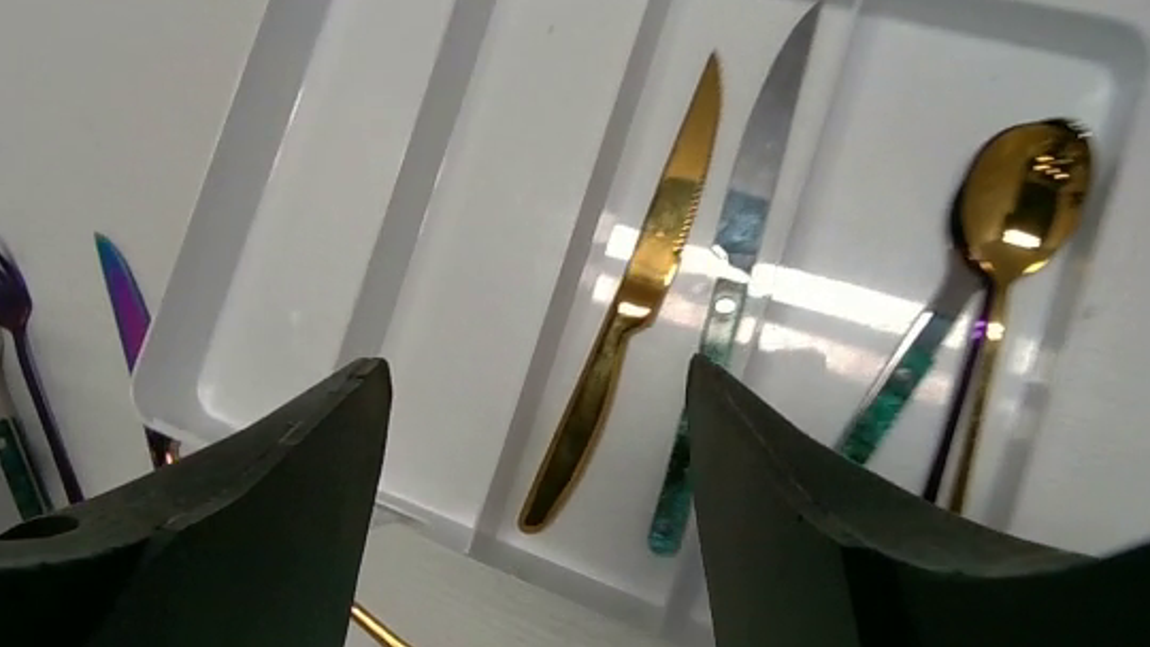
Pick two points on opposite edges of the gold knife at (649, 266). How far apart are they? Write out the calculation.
Actual span ≈ 19.9 cm
Edge pixels: (541, 528), (721, 94)
Span in pixels = √((721 − 541)² + (528 − 94)²) = 470 px
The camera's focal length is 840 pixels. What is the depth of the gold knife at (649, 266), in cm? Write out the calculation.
Depth = focal length × actual span ÷ span in pixels = 840 × 19.9 ÷ 470 = 35.6 cm
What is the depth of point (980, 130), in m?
0.33
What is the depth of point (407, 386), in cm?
37.9
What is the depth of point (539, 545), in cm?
35.5
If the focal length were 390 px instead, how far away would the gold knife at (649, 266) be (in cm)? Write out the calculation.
Depth = focal length × actual span ÷ span in pixels = 390 × 19.9 ÷ 470 = 16.5 cm
